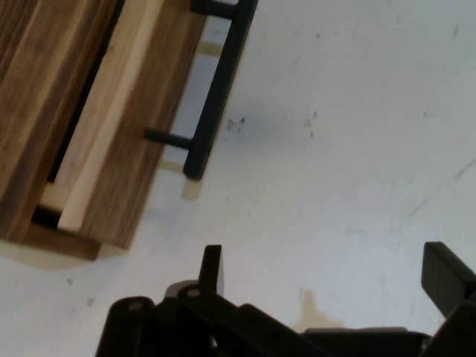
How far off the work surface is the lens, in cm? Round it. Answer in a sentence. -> The camera is 41 cm above the work surface.
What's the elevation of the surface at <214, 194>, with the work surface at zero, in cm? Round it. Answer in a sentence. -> The surface at <214, 194> is 0 cm above the work surface.
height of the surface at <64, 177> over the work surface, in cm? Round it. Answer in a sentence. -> The surface at <64, 177> is 12 cm above the work surface.
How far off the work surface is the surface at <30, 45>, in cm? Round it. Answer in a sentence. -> Measured up from the work surface, the surface at <30, 45> is at 14 cm.
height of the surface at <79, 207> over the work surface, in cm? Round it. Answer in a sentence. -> Relative to the work surface, the height of the surface at <79, 207> is 12 cm.
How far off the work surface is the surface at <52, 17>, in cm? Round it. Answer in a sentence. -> Measured up from the work surface, the surface at <52, 17> is at 14 cm.
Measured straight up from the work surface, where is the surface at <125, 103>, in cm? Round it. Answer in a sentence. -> Relative to the work surface, the height of the surface at <125, 103> is 12 cm.
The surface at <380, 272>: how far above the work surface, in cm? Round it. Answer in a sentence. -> The surface at <380, 272> is 0 cm above the work surface.
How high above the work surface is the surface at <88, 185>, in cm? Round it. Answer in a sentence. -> Measured up from the work surface, the surface at <88, 185> is at 12 cm.
